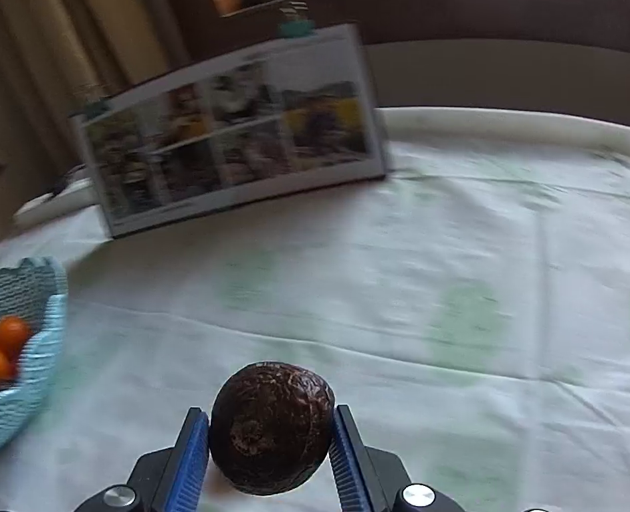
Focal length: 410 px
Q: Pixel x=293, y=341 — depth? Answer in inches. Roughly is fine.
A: 9 inches
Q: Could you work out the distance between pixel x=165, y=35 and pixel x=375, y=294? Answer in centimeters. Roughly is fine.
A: 77 centimeters
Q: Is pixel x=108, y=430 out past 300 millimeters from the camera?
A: no
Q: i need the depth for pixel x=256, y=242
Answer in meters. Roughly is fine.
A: 0.32 meters
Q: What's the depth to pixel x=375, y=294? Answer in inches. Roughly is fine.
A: 10 inches
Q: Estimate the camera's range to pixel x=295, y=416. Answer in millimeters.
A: 102 millimeters
